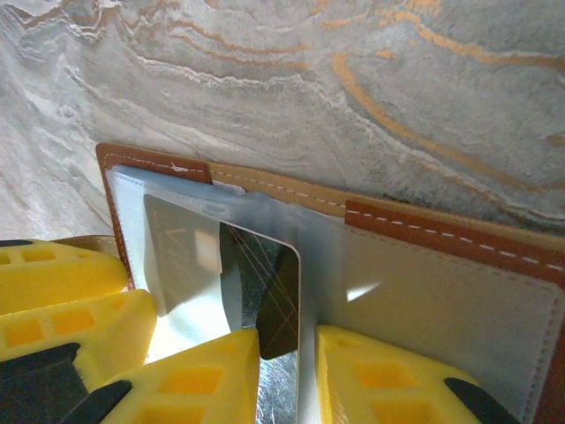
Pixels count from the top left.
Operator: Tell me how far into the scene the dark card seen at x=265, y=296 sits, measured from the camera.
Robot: Somewhere near 0.089 meters.
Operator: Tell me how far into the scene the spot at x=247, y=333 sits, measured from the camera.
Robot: Somewhere near 0.085 meters.
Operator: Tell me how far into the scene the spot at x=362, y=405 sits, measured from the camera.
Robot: Somewhere near 0.056 meters.
